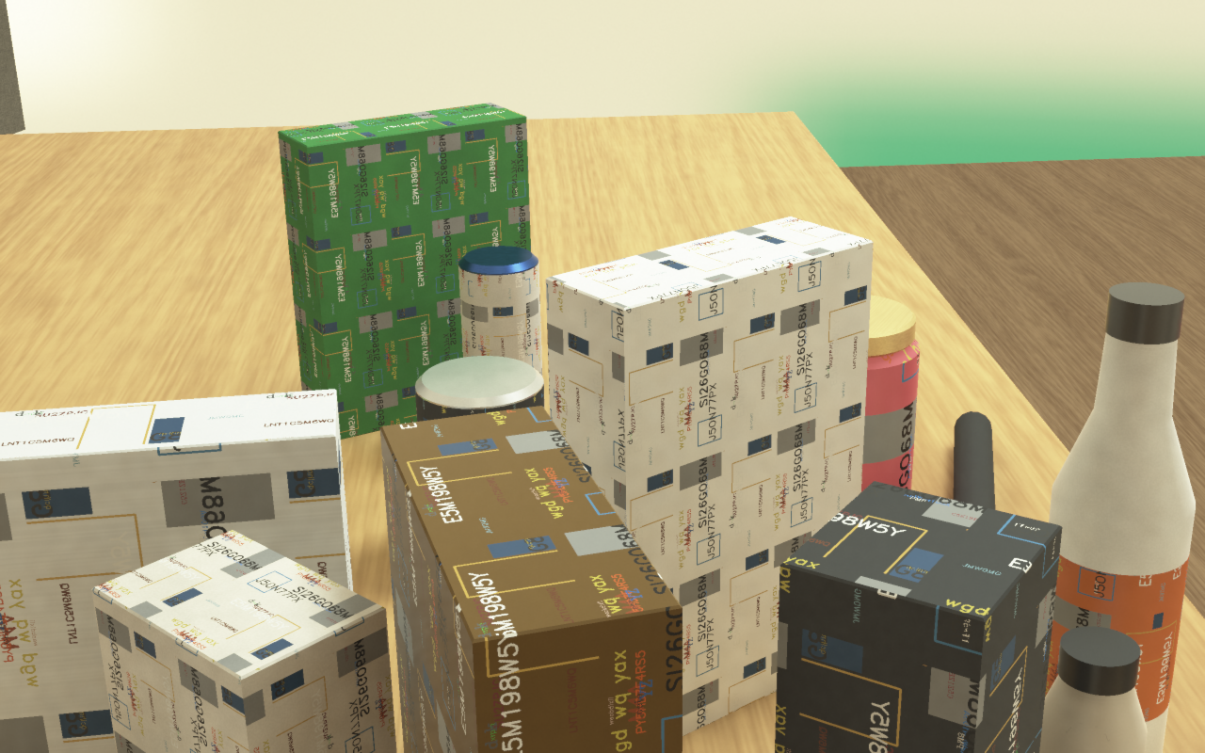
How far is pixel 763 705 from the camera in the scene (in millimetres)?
790

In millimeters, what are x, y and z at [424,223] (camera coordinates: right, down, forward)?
(-122, -105, 1083)

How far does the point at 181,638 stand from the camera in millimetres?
551

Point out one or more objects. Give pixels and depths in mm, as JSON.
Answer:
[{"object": "bottle", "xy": [1129, 500], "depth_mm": 664}]

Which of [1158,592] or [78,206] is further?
[78,206]

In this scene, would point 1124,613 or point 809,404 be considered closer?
point 1124,613

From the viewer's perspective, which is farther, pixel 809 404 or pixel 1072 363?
pixel 1072 363

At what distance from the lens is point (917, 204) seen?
15.831ft

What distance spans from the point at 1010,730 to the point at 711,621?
0.799 feet

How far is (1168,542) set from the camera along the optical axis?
66.9 centimetres

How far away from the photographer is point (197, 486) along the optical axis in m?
0.68

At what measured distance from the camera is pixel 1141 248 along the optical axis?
437.8 cm

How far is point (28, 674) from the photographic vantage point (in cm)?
70.4

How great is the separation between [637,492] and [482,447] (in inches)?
5.11

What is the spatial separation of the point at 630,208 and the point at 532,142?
32.4 centimetres

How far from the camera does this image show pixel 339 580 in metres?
0.71

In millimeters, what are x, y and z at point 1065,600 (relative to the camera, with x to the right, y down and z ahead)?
(202, 98, 692)

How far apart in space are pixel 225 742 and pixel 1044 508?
23.60 inches
